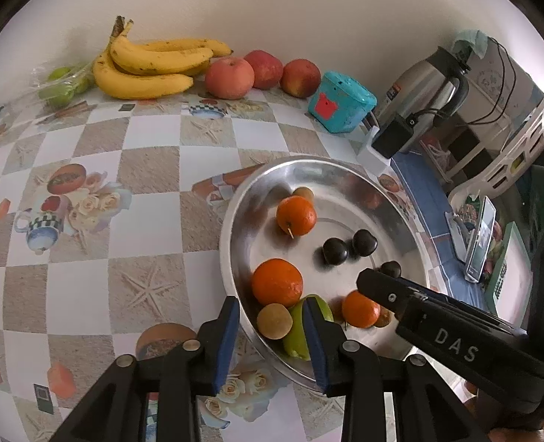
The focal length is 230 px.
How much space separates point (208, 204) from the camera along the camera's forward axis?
0.664 feet

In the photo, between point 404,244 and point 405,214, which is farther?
point 405,214

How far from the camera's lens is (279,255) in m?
0.201

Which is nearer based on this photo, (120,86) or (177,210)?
(177,210)

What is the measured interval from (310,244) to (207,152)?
145mm

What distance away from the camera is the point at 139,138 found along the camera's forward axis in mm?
212

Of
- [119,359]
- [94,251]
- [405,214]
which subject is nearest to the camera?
[119,359]

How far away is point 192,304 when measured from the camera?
0.509 ft

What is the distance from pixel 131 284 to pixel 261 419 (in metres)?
0.144

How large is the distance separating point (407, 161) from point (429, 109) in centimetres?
18.5

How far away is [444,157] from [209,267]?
26.79 inches

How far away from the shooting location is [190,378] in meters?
0.057

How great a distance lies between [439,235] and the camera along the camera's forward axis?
329mm

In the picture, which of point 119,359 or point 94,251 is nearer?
point 119,359

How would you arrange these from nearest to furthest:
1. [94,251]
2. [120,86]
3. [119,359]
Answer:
[119,359]
[94,251]
[120,86]

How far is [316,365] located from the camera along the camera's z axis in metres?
0.076

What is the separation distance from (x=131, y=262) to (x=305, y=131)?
0.925 feet

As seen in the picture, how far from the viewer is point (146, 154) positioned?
0.205m

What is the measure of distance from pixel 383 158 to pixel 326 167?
13.8cm

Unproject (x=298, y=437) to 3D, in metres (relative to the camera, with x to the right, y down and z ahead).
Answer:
(0.023, 0.173, 0.120)

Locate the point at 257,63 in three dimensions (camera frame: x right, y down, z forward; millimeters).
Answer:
(-22, -260, 308)

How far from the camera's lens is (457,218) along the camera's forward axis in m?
0.366

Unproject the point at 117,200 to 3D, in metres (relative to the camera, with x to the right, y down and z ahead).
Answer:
(-0.140, -0.022, 0.173)
